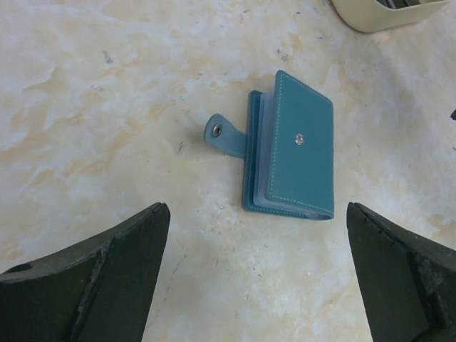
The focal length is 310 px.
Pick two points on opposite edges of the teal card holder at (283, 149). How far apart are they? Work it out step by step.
Actual size: about 9.8 cm
Edges: (268, 93), (269, 213)
Size in the image = sqrt((269 - 268)^2 + (213 - 93)^2) = 120 px
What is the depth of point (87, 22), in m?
0.220
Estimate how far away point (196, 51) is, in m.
0.253
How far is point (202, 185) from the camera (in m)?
0.226
